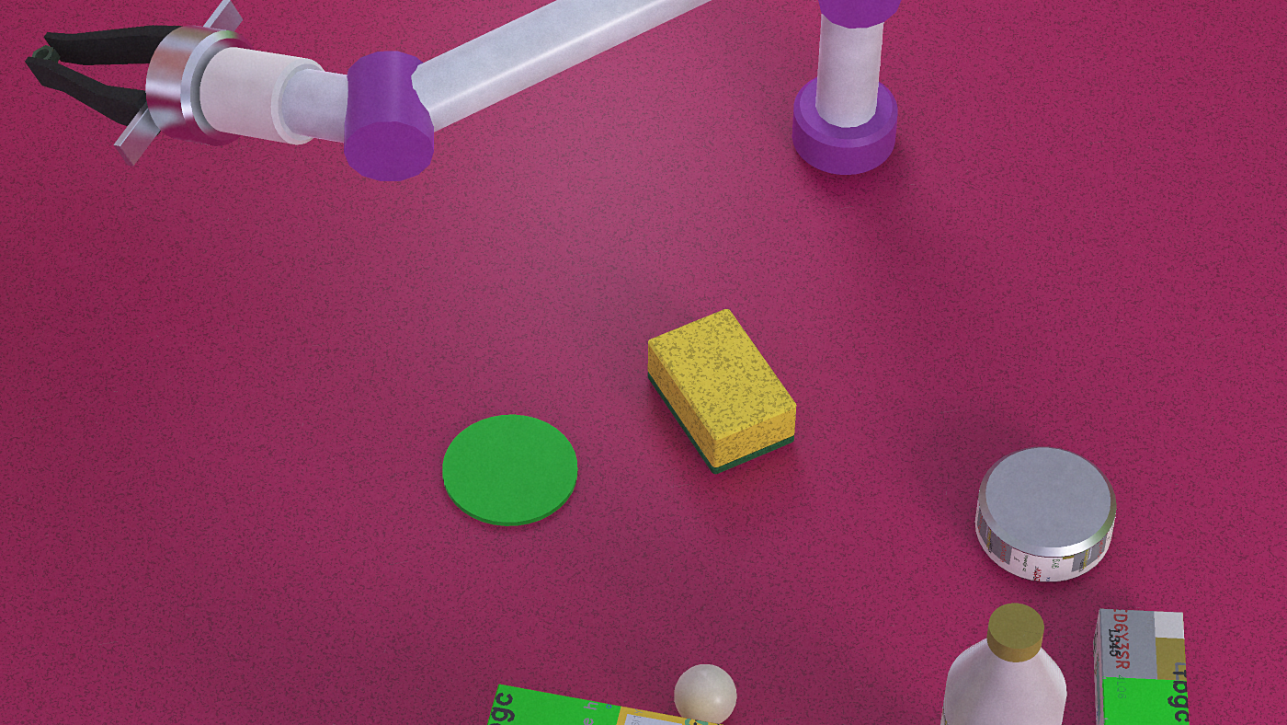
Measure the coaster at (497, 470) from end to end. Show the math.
Physical span ≈ 8.5 cm
Opposite edges: (442, 470), (576, 470)
Apparent span = 576 − 442 = 134 px
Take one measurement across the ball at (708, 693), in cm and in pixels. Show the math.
Physical span ≈ 3.6 cm
Opposite edges: (675, 687), (735, 698)
Apparent span = √((735 − 675)² + (698 − 687)²) = 61 px
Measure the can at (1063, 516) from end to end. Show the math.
Physical span ≈ 8.4 cm
Opposite edges: (977, 504), (1113, 524)
Apparent span = √((1113 − 977)² + (524 − 504)²) = 137 px
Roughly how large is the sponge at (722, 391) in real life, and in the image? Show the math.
Physical span ≈ 9.9 cm
Opposite edges: (679, 327), (764, 454)
Apparent span = √((764 − 679)² + (454 − 327)²) = 153 px
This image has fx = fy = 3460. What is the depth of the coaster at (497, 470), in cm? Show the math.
Depth = focal length × physical span / apparent span = 3460 × 8.5 / 134 = 219.5 cm
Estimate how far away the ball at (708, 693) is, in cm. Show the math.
Depth = focal length × physical span / apparent span = 3460 × 3.6 / 61 = 204.2 cm
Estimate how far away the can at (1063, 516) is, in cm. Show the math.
Depth = focal length × physical span / apparent span = 3460 × 8.4 / 137 = 212.1 cm
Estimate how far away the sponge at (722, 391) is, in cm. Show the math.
Depth = focal length × physical span / apparent span = 3460 × 9.9 / 153 = 223.9 cm
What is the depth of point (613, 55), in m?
2.42
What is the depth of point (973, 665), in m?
1.90
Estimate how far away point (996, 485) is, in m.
2.14
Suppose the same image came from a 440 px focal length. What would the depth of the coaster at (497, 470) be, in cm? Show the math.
Depth = focal length × physical span / apparent span = 440 × 8.5 / 134 = 27.9 cm
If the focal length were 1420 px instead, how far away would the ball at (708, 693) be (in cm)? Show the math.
Depth = focal length × physical span / apparent span = 1420 × 3.6 / 61 = 83.8 cm
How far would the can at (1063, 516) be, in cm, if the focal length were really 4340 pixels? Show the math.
Depth = focal length × physical span / apparent span = 4340 × 8.4 / 137 = 266.1 cm
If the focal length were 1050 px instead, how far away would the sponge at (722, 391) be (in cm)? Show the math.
Depth = focal length × physical span / apparent span = 1050 × 9.9 / 153 = 67.9 cm
